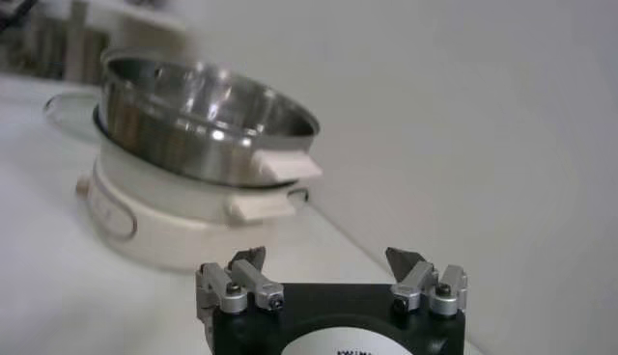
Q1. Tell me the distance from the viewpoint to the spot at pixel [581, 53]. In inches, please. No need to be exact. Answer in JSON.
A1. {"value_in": 15}

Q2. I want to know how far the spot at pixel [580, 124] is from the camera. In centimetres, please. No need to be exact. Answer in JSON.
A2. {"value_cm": 40}

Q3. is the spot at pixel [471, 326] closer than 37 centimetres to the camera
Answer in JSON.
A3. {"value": false}

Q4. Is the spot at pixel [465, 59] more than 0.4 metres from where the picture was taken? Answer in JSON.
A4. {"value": true}

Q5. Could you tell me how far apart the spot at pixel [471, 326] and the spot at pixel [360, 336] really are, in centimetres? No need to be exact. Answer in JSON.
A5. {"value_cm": 49}

